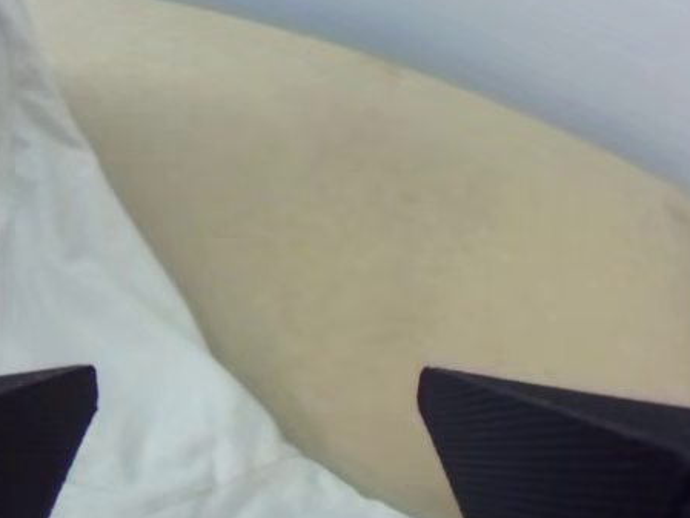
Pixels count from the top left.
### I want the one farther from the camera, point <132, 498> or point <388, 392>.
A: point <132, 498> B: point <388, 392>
B

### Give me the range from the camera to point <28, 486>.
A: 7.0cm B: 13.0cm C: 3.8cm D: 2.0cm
A

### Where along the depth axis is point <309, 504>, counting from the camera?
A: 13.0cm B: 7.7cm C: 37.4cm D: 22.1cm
D

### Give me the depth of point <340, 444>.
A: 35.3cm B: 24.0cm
B

